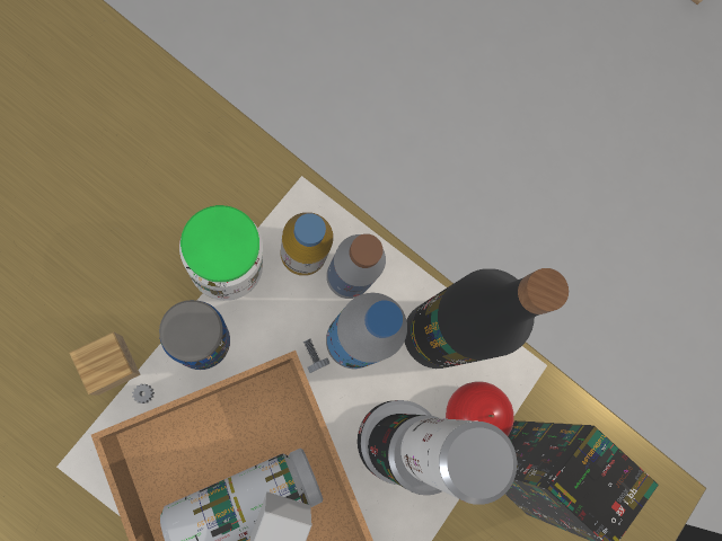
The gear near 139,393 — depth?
Around 67.7 cm
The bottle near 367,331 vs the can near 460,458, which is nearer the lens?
The can
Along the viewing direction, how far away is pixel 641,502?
Around 55.6 cm
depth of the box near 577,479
Around 55.2 cm
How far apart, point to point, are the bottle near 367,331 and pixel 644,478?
Around 26.3 cm
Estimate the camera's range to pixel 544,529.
Around 72.5 cm
